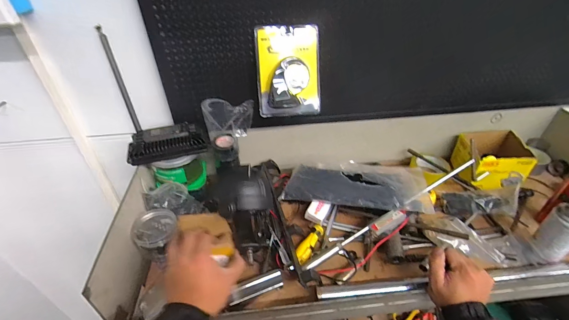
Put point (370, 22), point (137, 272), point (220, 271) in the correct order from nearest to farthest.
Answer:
point (220, 271), point (137, 272), point (370, 22)

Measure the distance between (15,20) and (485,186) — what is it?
41.70 inches

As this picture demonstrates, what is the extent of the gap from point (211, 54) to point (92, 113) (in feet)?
1.121

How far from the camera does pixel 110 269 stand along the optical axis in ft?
1.538

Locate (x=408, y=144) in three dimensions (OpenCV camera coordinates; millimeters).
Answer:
(358, -43, 817)

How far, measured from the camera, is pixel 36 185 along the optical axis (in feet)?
3.056

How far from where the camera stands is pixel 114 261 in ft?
1.578

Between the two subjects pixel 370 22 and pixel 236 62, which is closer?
pixel 236 62

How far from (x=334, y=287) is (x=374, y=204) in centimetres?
19.3

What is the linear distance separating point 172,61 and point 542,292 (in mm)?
896

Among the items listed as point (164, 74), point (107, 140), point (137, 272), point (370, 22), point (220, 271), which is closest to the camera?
point (220, 271)

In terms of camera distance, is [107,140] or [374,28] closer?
[107,140]

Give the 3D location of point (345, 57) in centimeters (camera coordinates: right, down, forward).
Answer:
(19.4, -32.7, 90.1)

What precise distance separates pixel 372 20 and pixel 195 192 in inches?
26.78

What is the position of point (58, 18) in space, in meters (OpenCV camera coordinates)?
(-0.453, -0.284, 0.567)

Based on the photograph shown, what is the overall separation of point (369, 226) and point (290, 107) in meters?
0.309

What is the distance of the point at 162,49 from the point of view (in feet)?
1.933

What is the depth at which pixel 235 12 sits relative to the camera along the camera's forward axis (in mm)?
571

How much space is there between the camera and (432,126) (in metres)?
0.794

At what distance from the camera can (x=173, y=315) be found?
38.4cm

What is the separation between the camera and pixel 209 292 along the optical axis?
1.316 ft

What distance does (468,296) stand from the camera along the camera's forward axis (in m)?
0.468

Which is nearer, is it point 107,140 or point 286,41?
point 286,41
